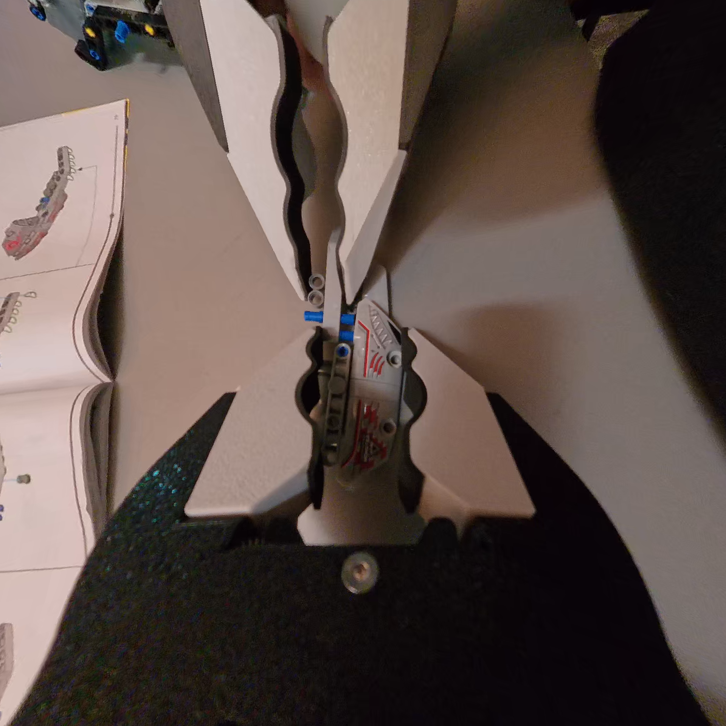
(1) Tell me the distance from the camera to the spot at pixel column 511, row 618. Use millimetres.
Solution: roughly 45 millimeters
(2) How much depth separates the spot at pixel column 545, row 503 from the spot at pixel column 39, row 605, in millimetres?
Solution: roughly 86 millimeters
(3) Which one's nearer, the spot at pixel column 312, row 225 or the spot at pixel column 625, row 314?
Solution: the spot at pixel column 625, row 314
(4) Range to the spot at pixel column 24, row 490, in millimetres?
Solution: roughly 154 millimeters
